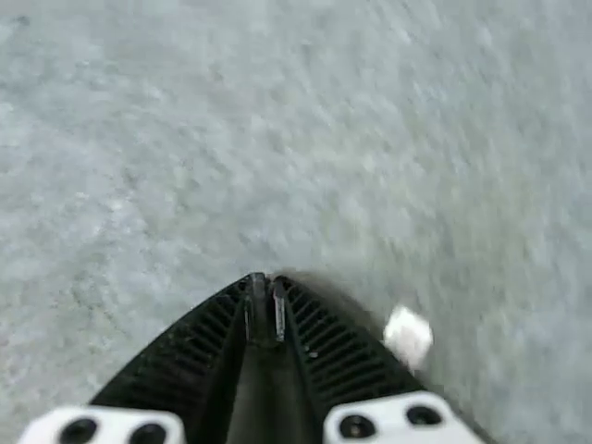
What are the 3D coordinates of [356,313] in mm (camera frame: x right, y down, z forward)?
(25, 34, 148)

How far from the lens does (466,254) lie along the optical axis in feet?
0.509

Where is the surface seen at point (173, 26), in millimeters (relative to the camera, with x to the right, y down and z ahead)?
(-39, -67, 149)

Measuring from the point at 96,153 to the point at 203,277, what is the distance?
5.5cm

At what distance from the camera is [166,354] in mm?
92

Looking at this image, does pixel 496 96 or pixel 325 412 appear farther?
pixel 496 96

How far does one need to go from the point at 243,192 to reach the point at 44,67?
8.0 cm

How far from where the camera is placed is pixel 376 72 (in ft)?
0.512

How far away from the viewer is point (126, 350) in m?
0.136

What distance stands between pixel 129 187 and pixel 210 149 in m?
0.030

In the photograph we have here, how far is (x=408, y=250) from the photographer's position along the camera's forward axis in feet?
0.499

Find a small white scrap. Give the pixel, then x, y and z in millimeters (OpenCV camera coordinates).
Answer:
[407, 339], at (43, 44, 150)

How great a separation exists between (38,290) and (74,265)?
0.013m

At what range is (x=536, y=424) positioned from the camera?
154mm

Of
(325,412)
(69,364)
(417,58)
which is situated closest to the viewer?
(325,412)

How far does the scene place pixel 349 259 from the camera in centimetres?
14.8

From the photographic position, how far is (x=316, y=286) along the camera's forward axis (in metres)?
0.146
